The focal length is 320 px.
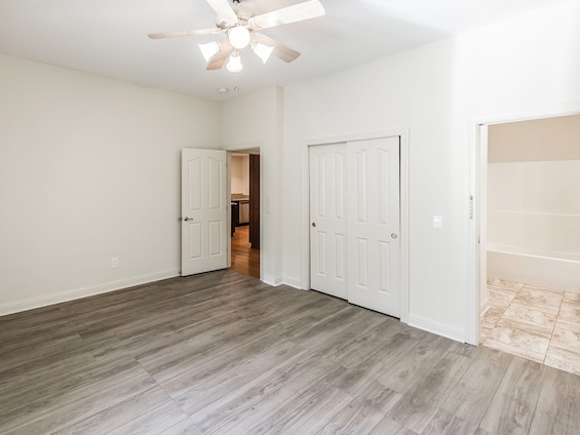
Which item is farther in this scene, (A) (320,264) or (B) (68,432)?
(A) (320,264)

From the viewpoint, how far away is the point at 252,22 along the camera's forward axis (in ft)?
7.07

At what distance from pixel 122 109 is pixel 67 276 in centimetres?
233

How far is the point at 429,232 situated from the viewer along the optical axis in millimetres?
3199

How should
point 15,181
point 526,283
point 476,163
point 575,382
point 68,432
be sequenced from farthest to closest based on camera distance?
point 526,283 > point 15,181 > point 476,163 > point 575,382 > point 68,432

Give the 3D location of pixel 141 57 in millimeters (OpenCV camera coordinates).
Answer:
(-1650, -1771, 3536)

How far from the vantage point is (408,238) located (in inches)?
132

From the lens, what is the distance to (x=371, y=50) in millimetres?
3292

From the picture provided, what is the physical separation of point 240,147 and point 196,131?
2.60ft

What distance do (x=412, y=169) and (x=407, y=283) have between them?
119 cm

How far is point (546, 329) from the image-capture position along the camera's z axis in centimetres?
318

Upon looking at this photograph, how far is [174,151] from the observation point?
16.4 ft

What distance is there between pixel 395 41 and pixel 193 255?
159 inches

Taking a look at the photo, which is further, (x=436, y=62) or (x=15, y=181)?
(x=15, y=181)

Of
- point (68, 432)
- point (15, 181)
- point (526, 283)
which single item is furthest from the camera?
point (526, 283)

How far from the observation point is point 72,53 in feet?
11.3

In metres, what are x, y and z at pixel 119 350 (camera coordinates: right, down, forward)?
(-1.51, 1.18, 2.82)

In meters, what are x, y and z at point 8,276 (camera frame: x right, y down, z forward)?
(-3.18, 0.67, 3.61)

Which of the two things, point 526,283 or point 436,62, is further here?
point 526,283

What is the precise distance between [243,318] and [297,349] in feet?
2.87

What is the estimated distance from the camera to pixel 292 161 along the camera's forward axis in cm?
454

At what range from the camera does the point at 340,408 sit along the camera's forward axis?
2.08m

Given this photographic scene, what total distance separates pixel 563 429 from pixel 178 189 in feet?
16.3
